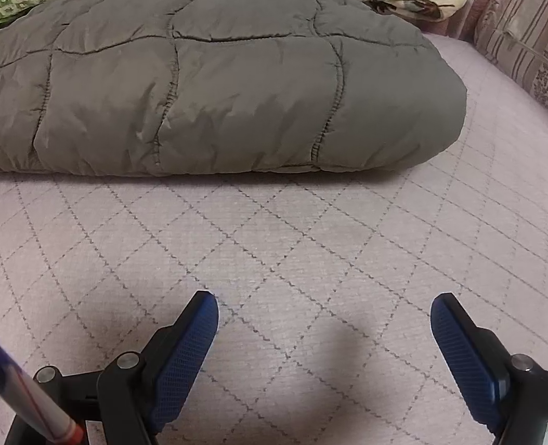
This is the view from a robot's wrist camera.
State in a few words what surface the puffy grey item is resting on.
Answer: A pale quilted fabric
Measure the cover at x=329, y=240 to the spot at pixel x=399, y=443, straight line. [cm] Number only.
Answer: 12.6
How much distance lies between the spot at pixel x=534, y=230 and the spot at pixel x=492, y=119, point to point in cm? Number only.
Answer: 19.0
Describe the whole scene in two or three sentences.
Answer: A puffy grey quilted item with stitched seams lies across the top of the view on a pale, diamond-patterned fabric surface. Two dark gripper fingers reach in from the bottom corners, and a whitish rod with a red end is at the lower left. Parts of other patterned fabrics show along the top edge.
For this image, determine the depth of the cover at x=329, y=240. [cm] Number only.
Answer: 19.6
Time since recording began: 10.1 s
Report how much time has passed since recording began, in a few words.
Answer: 10.1 s
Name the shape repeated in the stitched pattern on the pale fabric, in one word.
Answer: Diamond
